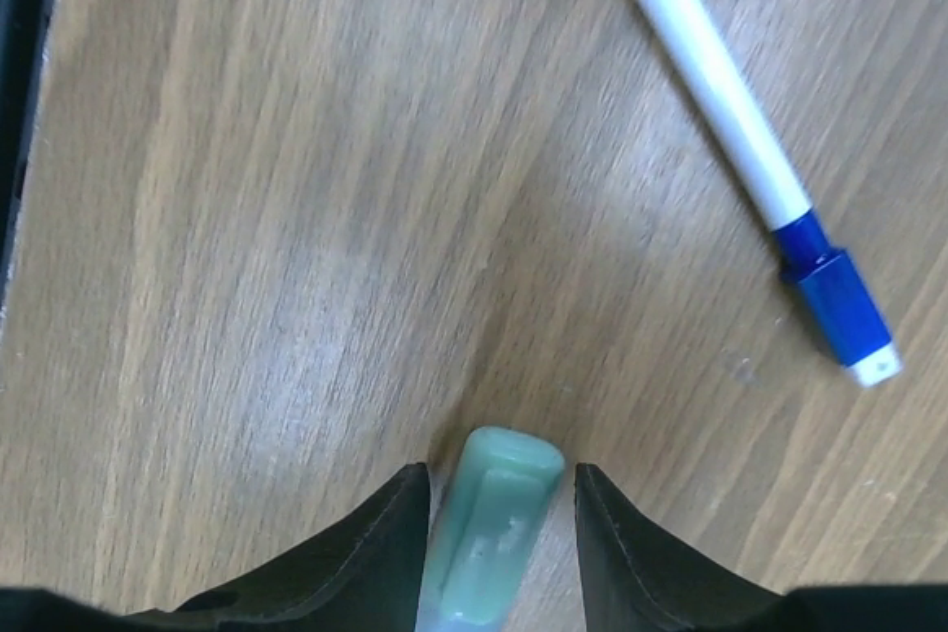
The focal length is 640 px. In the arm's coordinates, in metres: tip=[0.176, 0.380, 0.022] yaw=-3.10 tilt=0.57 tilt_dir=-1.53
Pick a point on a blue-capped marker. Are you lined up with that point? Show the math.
Blue-capped marker: at (823, 272)
Spot straight below the gripper: (499, 478)
Offset right in the picture ≈ 0.068 m
Offset up in the picture ≈ 0.047 m
Picture right, in the arm's axes = (cos(yaw), sin(yaw)) = (cos(-3.10), sin(-3.10)) = (-0.999, -0.042)
Picture up, in the arm's axes = (-sin(yaw), cos(yaw)) = (0.042, -0.999)
Move = offset right × picture right + offset up × picture up = 0.068 × (-0.999, -0.042) + 0.047 × (0.042, -0.999) = (-0.066, -0.050) m
Target = tip + move = (0.176, 0.380) + (-0.066, -0.050) = (0.110, 0.330) m
Length of the move = √((-0.066)² + (-0.050)²) = 0.083 m
Lined up (within 0.02 m)? 0.083 ≥ 0.02, so no
